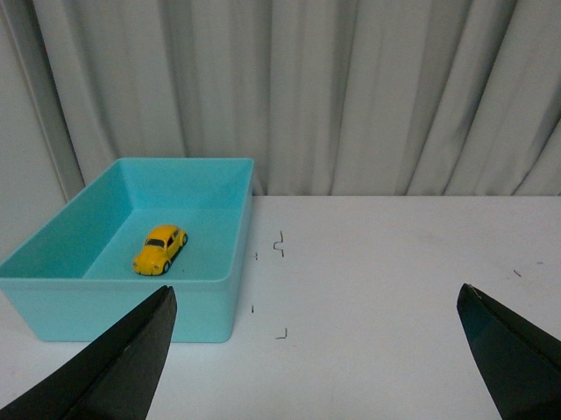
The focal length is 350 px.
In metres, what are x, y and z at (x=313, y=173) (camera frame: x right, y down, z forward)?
(0.060, -0.075, 0.633)

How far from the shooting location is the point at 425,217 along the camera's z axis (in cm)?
64.0

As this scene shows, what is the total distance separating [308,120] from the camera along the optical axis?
580mm

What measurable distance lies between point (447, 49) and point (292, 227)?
372mm

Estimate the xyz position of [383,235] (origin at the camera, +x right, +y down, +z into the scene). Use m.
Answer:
(0.172, 0.035, 0.584)

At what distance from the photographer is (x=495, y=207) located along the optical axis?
676mm

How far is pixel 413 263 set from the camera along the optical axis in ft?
1.702

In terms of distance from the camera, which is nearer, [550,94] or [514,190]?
[550,94]

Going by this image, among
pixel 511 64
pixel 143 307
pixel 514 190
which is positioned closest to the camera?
pixel 143 307

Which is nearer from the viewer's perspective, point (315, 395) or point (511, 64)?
point (315, 395)

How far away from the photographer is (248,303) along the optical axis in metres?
0.445

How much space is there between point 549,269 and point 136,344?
0.614 metres

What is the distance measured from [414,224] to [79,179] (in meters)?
0.598

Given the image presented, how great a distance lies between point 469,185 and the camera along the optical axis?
2.117 feet

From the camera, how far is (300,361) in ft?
1.240

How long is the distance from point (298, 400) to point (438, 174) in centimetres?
48.3

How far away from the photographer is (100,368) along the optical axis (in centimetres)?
6.7

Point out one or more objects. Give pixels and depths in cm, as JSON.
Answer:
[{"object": "teal bin", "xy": [209, 302], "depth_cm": 34.3}, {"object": "yellow beetle toy", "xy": [159, 250], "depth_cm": 47.5}]
